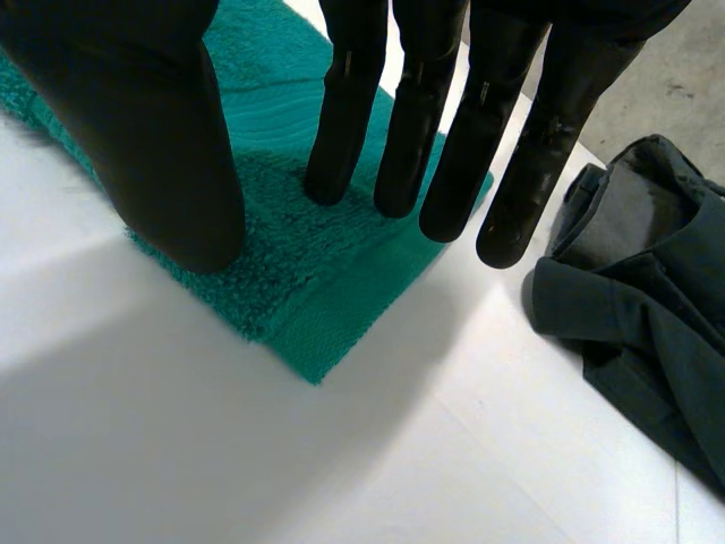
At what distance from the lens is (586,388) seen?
0.185 meters

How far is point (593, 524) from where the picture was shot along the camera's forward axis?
0.467 feet

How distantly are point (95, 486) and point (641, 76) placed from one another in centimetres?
63.9

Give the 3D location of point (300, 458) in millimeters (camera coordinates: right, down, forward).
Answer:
(-14, 47, 109)

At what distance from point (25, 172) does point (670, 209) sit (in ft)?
0.910

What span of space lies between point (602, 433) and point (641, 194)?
0.140 m

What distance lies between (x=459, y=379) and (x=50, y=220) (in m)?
0.130

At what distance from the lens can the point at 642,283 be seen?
0.181 metres

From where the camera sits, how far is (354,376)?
13.0 centimetres

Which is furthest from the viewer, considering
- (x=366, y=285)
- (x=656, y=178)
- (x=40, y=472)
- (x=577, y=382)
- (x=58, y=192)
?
(x=656, y=178)

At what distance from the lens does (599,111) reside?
0.554 m

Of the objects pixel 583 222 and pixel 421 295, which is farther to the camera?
pixel 583 222

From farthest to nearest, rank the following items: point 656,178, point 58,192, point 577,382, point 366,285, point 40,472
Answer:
point 656,178 > point 577,382 > point 366,285 > point 58,192 > point 40,472

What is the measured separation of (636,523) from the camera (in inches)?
6.03

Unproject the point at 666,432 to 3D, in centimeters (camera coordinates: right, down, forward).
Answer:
(12.5, 6.7, 18.0)

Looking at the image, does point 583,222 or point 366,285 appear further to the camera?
point 583,222

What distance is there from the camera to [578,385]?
7.22 inches

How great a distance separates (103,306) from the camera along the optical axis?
10.5 cm

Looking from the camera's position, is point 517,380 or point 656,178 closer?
point 517,380

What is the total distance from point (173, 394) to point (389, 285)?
8.1 centimetres

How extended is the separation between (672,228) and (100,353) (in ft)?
0.807

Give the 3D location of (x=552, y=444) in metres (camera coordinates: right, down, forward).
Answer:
(0.068, 0.062, 0.156)

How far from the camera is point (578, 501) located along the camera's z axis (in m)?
0.145
